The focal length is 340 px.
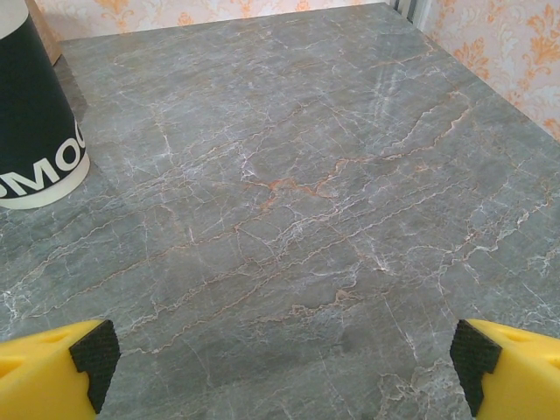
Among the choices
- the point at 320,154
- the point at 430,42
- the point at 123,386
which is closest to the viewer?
the point at 123,386

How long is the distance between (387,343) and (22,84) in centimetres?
20.9

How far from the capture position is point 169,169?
0.228 meters

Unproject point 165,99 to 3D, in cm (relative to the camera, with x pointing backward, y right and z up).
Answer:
(-28.2, -9.7, 8.9)

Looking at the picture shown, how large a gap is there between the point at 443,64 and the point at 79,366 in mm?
355

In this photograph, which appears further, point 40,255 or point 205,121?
point 205,121

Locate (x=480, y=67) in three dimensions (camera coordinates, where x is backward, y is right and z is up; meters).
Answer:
(-0.365, 0.212, 0.150)

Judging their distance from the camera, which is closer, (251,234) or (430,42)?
(251,234)

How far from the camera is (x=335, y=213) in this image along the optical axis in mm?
204

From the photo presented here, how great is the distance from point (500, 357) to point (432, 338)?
0.089 metres

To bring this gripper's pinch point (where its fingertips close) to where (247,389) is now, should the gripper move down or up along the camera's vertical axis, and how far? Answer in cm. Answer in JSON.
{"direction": "down", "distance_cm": 4.2}

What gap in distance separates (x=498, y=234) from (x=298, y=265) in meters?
0.116

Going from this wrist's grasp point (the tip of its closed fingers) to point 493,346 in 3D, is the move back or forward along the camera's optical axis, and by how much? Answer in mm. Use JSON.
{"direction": "back", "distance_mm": 17}

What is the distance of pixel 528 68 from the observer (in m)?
0.314

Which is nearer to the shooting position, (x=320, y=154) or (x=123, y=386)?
(x=123, y=386)

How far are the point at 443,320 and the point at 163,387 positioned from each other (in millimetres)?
130

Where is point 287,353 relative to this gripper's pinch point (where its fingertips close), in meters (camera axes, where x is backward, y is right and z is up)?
(-0.059, 0.001, -0.030)

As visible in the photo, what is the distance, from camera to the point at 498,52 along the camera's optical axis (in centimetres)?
34.1

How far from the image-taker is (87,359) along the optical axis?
0.080 metres

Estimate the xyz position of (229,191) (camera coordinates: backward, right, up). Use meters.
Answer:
(-0.215, -0.034, 0.010)

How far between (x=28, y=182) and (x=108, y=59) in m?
0.189

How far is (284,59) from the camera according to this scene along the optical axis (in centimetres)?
32.3

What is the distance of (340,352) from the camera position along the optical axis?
0.500 ft

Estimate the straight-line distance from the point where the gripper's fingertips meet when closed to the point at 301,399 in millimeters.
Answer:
65

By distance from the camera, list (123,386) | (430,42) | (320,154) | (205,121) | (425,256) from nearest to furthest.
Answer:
(123,386)
(425,256)
(320,154)
(205,121)
(430,42)

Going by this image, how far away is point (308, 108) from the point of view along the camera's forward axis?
27.3cm

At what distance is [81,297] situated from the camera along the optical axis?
0.555 ft
